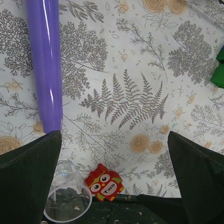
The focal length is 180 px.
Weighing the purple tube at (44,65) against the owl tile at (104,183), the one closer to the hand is the purple tube.
